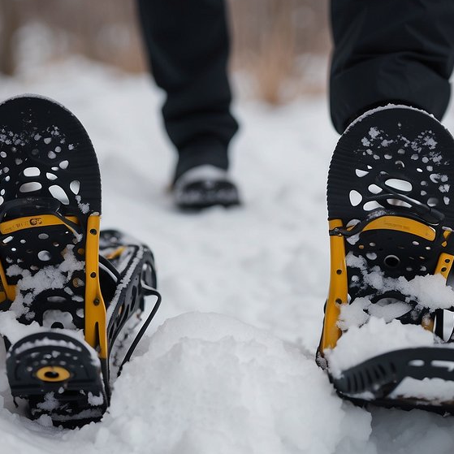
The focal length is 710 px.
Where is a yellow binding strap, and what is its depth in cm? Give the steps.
Position in the image: (94, 291)
Edges: (90, 215), (98, 356)
Apparent size = sqrt((98 - 90)^2 + (356 - 215)^2) = 141 px
Real size ≈ 17.8 cm
Distance = focal length * real size / apparent size = 710 * 17.8 / 141 = 89.6 cm
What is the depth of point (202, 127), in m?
1.809
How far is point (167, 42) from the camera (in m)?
1.723
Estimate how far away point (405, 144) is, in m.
0.921
